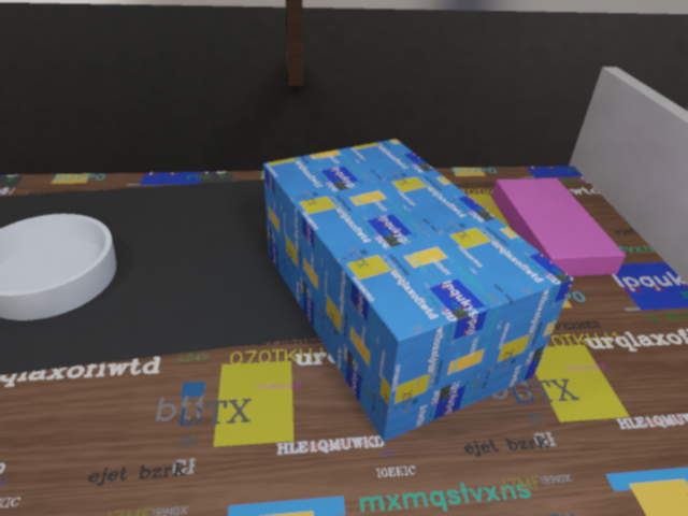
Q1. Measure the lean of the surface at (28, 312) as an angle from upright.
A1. Approximately 6°

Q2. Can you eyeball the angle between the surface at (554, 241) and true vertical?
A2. Approximately 90°

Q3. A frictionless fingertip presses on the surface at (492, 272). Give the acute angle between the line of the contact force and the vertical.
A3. Approximately 0°

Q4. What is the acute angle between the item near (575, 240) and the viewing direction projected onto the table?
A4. Approximately 9°

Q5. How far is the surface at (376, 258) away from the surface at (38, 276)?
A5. Approximately 34.7 centimeters

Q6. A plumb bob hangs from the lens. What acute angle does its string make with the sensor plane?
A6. Approximately 38°

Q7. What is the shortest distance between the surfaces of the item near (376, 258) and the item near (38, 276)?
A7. Approximately 15.2 centimeters

